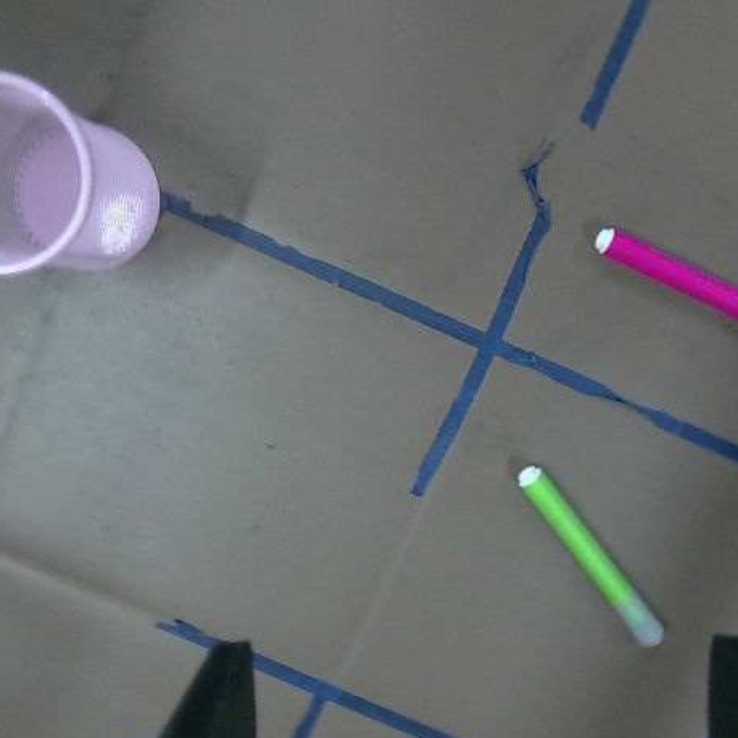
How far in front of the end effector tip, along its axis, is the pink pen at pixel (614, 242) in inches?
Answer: The pink pen: 11 inches.
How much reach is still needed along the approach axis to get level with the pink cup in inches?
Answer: Roughly 11 inches ahead of the tips.
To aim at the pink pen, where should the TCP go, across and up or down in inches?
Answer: Shift it 4 inches to the right and 5 inches up.
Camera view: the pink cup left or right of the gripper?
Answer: left
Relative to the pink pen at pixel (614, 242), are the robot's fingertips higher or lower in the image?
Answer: The robot's fingertips are lower in the image.
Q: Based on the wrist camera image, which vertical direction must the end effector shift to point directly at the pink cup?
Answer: Move up in the image.
